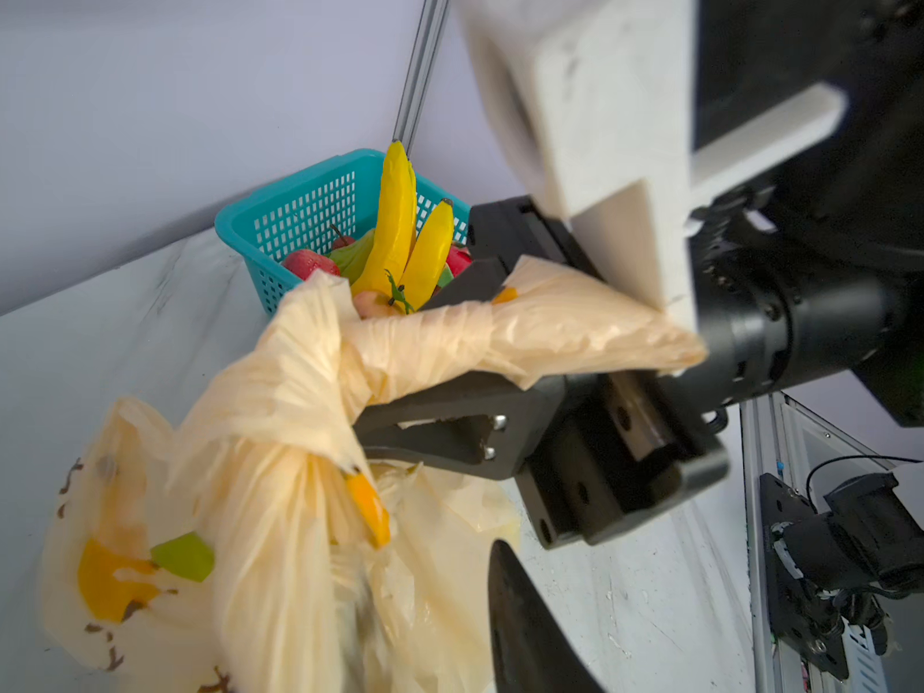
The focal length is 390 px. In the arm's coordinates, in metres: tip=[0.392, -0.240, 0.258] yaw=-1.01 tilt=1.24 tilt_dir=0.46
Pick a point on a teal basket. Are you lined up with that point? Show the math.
Teal basket: pixel (276, 222)
Where the gripper would land if lowered straight down: (318, 679)
Error right in the picture ~ -0.110 m
Error up in the picture ~ 0.334 m
Picture right, in the arm's axes = (cos(yaw), sin(yaw)) = (cos(-1.01), sin(-1.01)) = (0.532, -0.847)
Picture up, in the arm's axes = (-sin(yaw), cos(yaw)) = (0.847, 0.532)
Move = error right * picture right + error up * picture up = -0.110 * (0.532, -0.847) + 0.334 * (0.847, 0.532) = (0.224, 0.271) m
Goal = tip + move = (0.392, -0.240) + (0.224, 0.271) = (0.616, 0.031) m
Length of the move = sqrt(0.224**2 + 0.271**2) = 0.352 m
Lined up (within 0.02 m)? 0.352 >= 0.02, so no
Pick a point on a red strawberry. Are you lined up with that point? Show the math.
Red strawberry: pixel (303, 261)
Where the gripper would land if lowered straight down: (318, 679)
Error right in the picture ~ -0.073 m
Error up in the picture ~ 0.283 m
Picture right, in the arm's axes = (cos(yaw), sin(yaw)) = (cos(-1.01), sin(-1.01)) = (0.532, -0.847)
Picture up, in the arm's axes = (-sin(yaw), cos(yaw)) = (0.847, 0.532)
Move = error right * picture right + error up * picture up = -0.073 * (0.532, -0.847) + 0.283 * (0.847, 0.532) = (0.201, 0.212) m
Goal = tip + move = (0.392, -0.240) + (0.201, 0.212) = (0.593, -0.028) m
Length of the move = sqrt(0.201**2 + 0.212**2) = 0.292 m
Lined up (within 0.02 m)? 0.292 >= 0.02, so no
